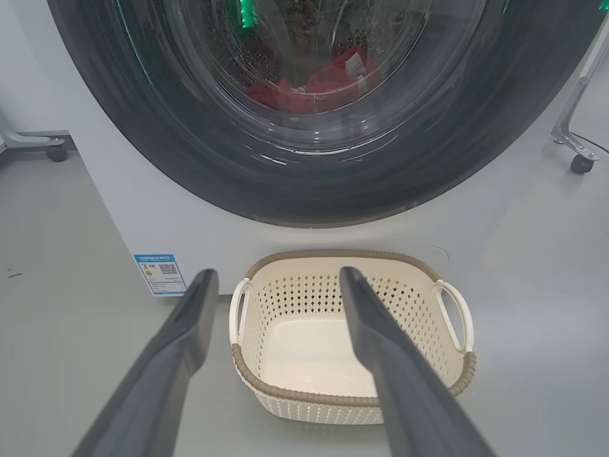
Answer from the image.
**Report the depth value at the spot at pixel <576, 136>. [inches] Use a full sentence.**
The distance between the lens and the spot at pixel <576, 136> is 48.6 inches.

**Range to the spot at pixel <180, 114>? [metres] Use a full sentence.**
The spot at pixel <180, 114> sits 0.318 metres from the camera.

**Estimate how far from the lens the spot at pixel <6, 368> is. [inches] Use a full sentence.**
In this image, the depth of the spot at pixel <6, 368> is roughly 17.4 inches.

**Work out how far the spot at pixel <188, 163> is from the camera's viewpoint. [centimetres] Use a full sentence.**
The camera sees the spot at pixel <188, 163> at a depth of 33.9 centimetres.

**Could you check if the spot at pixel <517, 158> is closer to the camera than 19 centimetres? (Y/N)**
N

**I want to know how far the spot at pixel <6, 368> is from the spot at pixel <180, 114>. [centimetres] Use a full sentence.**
The spot at pixel <180, 114> lies at a distance from the spot at pixel <6, 368> of about 52.5 centimetres.

